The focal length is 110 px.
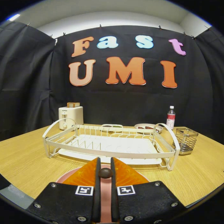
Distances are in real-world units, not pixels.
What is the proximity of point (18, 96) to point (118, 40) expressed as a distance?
1.09 m

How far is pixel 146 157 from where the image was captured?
22.2cm

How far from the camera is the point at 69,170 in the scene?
22.3 centimetres

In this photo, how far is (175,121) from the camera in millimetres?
805

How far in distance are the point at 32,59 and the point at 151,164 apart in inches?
47.34

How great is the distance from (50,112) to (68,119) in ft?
1.65

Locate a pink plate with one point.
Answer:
(65, 177)

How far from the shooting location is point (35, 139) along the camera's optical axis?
0.40 m

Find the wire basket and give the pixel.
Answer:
(186, 140)

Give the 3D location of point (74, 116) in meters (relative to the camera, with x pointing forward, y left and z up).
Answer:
(0.590, 0.219, -0.033)

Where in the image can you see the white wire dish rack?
(108,146)

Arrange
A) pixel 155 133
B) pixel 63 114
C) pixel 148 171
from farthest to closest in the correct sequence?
pixel 63 114, pixel 155 133, pixel 148 171

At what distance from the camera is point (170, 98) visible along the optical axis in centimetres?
80.0

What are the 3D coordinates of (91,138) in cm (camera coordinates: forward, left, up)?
(46.4, 9.5, -14.2)

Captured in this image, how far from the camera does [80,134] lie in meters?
0.51

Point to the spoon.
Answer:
(105, 172)

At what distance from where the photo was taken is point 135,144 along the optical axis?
418 mm

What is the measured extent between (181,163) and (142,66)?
0.86 metres

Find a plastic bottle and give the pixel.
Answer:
(170, 117)

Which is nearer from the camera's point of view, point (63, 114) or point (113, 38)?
point (63, 114)

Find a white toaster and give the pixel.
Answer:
[70, 116]

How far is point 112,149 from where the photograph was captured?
0.36 metres

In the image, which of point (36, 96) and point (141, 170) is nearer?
point (141, 170)
